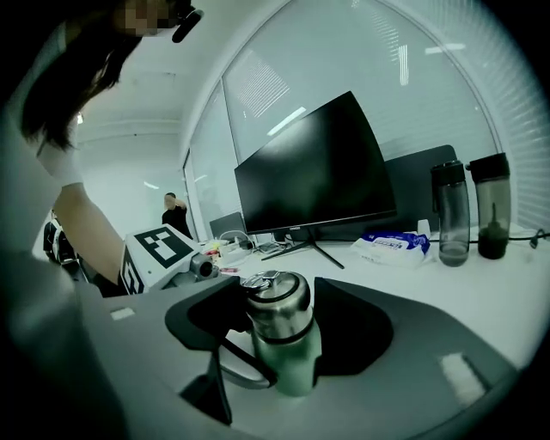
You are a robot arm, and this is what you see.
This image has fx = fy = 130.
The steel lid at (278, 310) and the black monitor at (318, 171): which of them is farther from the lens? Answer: The black monitor
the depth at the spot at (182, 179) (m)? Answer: About 2.376 meters
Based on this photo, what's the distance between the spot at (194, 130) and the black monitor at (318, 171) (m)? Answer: About 2.044 meters
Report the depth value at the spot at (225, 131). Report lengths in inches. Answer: About 37.9 inches
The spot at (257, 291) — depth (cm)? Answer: About 8.3 centimeters
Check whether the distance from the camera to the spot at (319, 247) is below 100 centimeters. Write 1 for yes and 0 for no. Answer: 1
